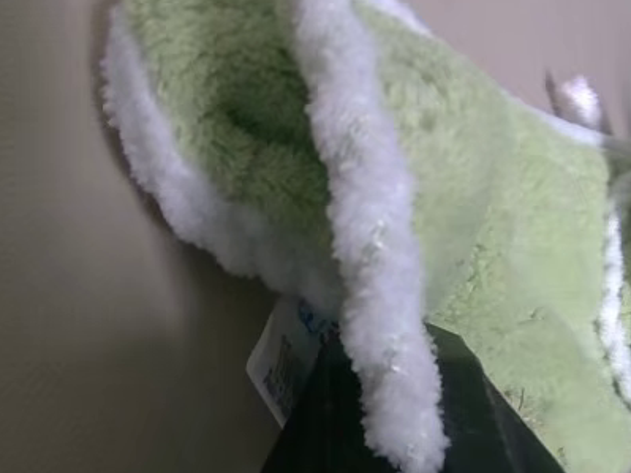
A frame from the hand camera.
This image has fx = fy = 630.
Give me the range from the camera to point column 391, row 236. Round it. 6 cm
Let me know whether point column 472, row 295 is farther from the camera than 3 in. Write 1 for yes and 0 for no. 1
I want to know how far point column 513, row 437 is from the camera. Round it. 6 cm
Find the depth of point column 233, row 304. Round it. 9 cm
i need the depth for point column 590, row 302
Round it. 17 cm
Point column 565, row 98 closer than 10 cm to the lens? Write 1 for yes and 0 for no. 0
